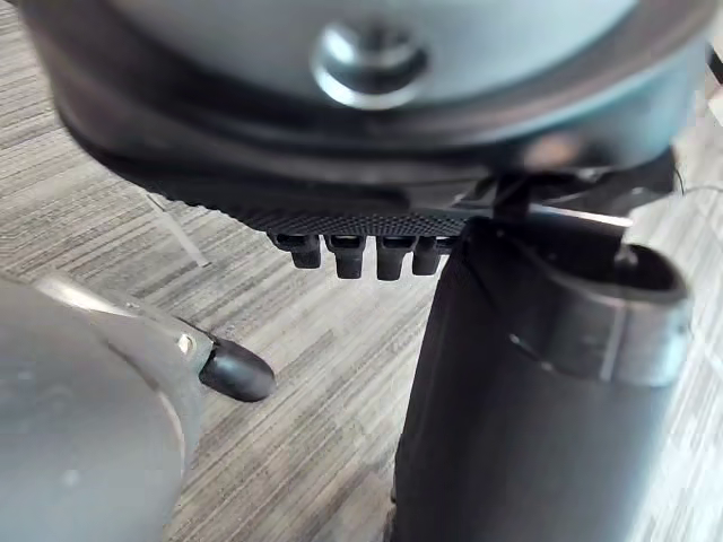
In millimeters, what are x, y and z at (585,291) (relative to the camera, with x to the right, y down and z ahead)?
(29, 0, 47)

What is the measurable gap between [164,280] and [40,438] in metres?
0.455

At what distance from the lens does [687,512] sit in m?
0.876

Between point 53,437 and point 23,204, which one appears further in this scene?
point 23,204

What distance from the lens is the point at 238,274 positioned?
21.89 inches

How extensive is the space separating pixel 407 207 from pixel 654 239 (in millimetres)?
1283

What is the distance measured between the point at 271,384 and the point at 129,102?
1.762ft

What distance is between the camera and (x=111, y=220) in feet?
1.662

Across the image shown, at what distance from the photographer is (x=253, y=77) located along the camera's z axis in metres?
0.046

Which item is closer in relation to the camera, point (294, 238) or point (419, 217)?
point (419, 217)

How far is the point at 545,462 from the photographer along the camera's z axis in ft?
0.166

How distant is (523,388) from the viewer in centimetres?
5.0

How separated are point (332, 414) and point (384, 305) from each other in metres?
0.217

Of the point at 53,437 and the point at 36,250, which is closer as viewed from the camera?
the point at 53,437

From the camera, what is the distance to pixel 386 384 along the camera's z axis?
2.049 feet

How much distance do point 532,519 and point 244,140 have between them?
7.3cm

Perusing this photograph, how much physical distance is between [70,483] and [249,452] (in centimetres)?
44.2

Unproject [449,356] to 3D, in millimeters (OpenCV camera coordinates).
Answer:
(13, 12, 62)

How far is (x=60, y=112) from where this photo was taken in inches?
2.05

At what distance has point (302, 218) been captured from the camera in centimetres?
8.2

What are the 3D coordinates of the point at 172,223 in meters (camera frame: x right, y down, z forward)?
(-0.325, -0.106, 0.534)

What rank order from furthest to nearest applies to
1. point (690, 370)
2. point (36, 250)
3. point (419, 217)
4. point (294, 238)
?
1. point (690, 370)
2. point (36, 250)
3. point (294, 238)
4. point (419, 217)

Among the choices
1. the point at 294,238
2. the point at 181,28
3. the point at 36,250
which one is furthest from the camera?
the point at 36,250
